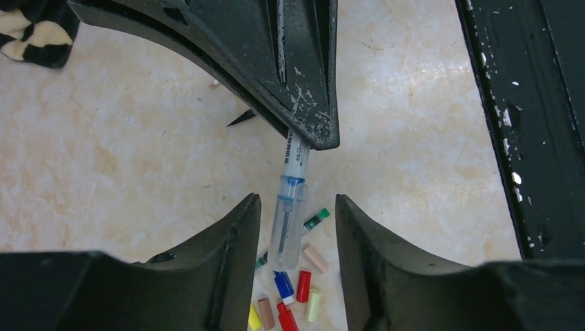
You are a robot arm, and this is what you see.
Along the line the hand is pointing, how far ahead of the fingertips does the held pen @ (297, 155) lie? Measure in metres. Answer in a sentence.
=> The along-axis distance from the fingertips to the held pen @ (297, 155) works out to 0.009 m.
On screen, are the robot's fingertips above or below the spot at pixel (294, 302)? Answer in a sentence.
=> The robot's fingertips appear above the spot at pixel (294, 302) in the picture.
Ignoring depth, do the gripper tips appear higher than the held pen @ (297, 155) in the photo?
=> No.
